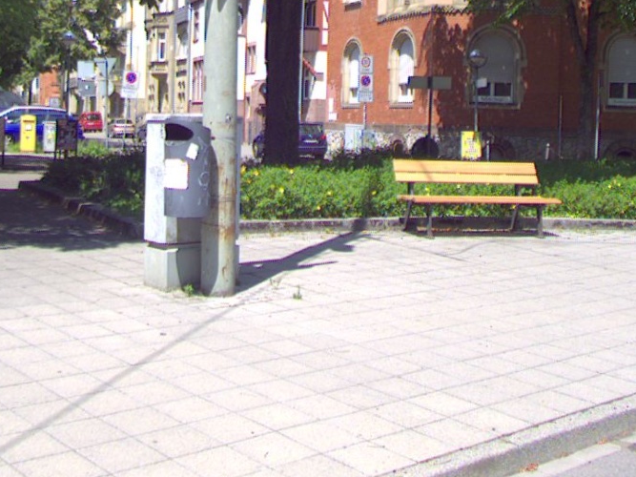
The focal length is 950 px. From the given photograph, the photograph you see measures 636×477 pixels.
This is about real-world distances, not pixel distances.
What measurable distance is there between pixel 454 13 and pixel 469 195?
2234cm

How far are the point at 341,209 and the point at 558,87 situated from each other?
2312cm

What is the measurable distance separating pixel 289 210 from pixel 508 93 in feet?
76.7

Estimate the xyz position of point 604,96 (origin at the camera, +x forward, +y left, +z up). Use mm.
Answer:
(32947, -9663, 4681)

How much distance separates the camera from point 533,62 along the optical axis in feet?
107

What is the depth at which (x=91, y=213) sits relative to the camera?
11.7 m

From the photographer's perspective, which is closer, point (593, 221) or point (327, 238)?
point (327, 238)

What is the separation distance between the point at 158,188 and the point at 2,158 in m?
21.2

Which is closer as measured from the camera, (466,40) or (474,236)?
(474,236)

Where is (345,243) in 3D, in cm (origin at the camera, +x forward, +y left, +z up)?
(1014, -27, -4)

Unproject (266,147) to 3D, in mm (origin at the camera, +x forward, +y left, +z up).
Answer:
(16284, 895, 1517)

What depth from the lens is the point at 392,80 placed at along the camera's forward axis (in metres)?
35.2

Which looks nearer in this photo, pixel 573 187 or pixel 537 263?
pixel 537 263

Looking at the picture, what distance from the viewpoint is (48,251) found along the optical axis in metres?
8.48

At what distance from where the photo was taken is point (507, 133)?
32751mm

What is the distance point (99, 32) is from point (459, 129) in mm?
19301

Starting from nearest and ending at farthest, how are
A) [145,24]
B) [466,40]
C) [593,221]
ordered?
[593,221], [466,40], [145,24]

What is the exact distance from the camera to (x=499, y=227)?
39.6 ft

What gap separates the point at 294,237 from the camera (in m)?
10.2

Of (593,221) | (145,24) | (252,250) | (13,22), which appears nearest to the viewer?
(252,250)

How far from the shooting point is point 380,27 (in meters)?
35.9

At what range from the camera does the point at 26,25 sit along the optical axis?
159 feet

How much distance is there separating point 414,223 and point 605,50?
23436 mm
